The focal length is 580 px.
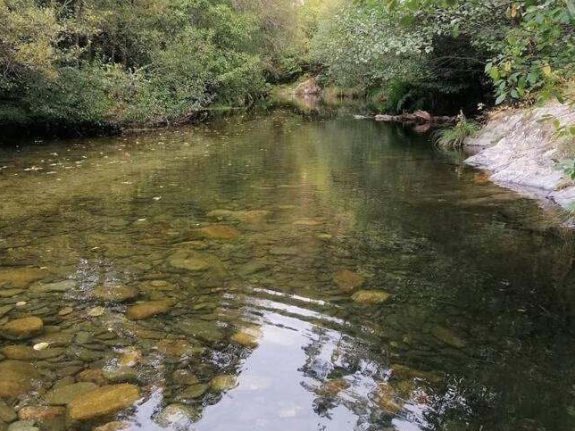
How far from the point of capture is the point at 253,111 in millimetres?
32136

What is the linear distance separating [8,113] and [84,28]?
11.2ft

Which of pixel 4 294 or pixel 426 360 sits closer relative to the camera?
pixel 426 360

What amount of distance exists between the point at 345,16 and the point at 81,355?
2037 cm

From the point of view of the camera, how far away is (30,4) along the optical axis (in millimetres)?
15007

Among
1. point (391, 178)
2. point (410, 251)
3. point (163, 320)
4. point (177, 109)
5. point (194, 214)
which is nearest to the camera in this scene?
point (163, 320)

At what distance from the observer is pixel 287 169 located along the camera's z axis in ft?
44.9

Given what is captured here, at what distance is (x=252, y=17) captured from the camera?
3042 cm

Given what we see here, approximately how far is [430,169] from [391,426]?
33.9ft

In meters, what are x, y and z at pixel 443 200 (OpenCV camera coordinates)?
(2.76, -0.27, 10.34)

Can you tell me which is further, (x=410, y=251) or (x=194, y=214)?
(x=194, y=214)

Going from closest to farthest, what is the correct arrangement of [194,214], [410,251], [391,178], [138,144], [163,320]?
[163,320], [410,251], [194,214], [391,178], [138,144]

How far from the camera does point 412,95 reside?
2612 cm

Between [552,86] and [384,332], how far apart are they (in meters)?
2.73

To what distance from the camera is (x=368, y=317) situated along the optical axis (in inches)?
216

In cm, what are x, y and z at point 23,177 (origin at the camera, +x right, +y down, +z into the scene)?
(-553, -80, 1212)

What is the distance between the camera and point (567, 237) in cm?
790

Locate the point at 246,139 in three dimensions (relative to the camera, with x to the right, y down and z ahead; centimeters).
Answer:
(-136, -255, 1949)

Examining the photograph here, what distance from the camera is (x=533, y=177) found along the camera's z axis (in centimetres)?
1162

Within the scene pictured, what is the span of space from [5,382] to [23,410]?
17.5 inches

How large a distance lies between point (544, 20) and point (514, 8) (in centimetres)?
31

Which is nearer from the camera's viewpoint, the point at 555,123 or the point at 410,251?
the point at 555,123

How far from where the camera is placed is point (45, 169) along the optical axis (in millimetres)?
13066
